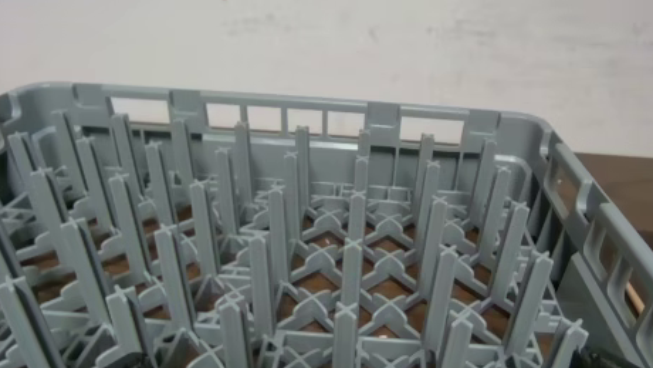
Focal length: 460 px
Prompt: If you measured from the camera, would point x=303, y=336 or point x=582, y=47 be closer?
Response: point x=303, y=336

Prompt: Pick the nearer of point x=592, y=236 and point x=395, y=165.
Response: point x=592, y=236

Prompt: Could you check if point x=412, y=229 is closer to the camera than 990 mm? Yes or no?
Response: yes

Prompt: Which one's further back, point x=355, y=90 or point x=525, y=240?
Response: point x=355, y=90

